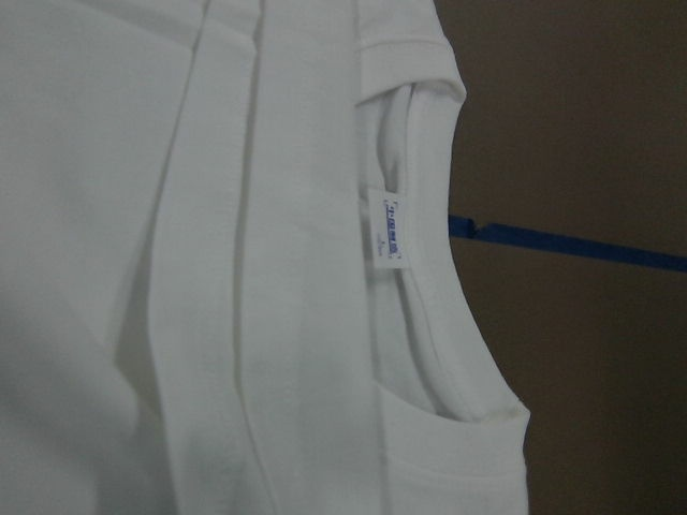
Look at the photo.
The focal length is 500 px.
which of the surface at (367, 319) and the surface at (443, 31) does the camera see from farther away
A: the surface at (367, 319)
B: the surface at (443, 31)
B
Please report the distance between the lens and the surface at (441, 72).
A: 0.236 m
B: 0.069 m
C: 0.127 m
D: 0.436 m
A
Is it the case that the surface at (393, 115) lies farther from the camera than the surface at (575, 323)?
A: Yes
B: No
B
